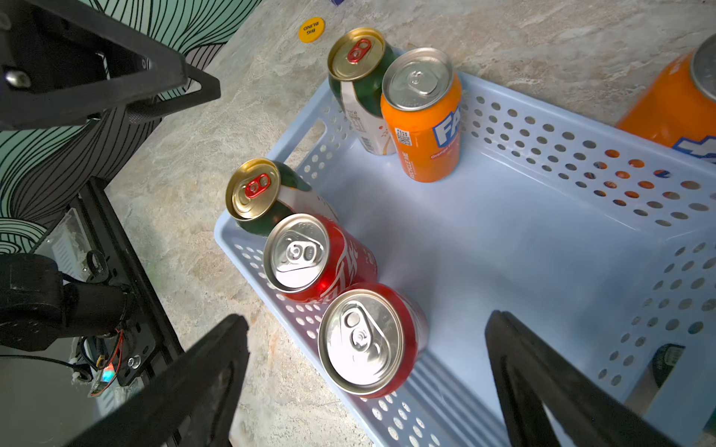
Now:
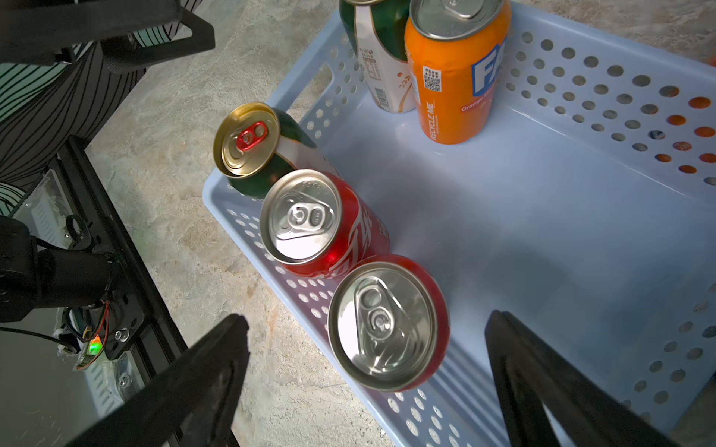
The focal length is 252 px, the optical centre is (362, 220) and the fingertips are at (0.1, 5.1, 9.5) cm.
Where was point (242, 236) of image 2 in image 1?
[247, 268]
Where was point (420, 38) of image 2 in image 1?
[391, 108]
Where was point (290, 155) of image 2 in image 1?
[289, 200]
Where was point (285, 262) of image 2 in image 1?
[284, 290]
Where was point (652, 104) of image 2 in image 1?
[581, 153]
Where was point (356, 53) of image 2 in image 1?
[344, 111]
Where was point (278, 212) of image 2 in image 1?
[278, 249]
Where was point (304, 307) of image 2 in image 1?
[301, 329]
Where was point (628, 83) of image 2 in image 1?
[560, 137]
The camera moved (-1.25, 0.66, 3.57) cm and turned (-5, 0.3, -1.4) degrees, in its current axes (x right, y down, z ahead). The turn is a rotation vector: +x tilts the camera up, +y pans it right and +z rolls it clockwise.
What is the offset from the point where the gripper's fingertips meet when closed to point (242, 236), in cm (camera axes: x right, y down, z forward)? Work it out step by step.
In image 1: (247, 268)
Lens distortion: small
With the camera's turn undone = (247, 268) rotated by (5, -0.3, 1.4) degrees = (246, 243)
Shift in y = 243 - 236 = 7 px, too small to triangulate
Estimated depth ~ 19.8 cm
Right of the camera = (x - centre x) * depth / focal length = (242 - 362) * 19.8 / 252 = -9.4 cm
Down from the camera = (y - centre y) * depth / focal length = (236 - 220) * 19.8 / 252 = 1.3 cm
From the fingertips = (right, down, depth) - fingertips = (-9.4, 1.3, 19.8) - (0.1, 5.1, 9.5) = (-9.5, -3.8, 10.3) cm
Between the fingers? no
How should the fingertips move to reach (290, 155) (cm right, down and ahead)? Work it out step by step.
In image 1: (289, 200)
Lens distortion: small, but non-square pixels can throw off triangulation
Estimated depth ~ 18.1 cm
Right of the camera ~ -5.1 cm
Down from the camera ~ -4.4 cm
From the fingertips = (right, down, depth) - fingertips = (-5.1, -4.4, 18.1) - (0.1, 5.1, 9.5) = (-5.2, -9.5, 8.6) cm
Between the fingers? no
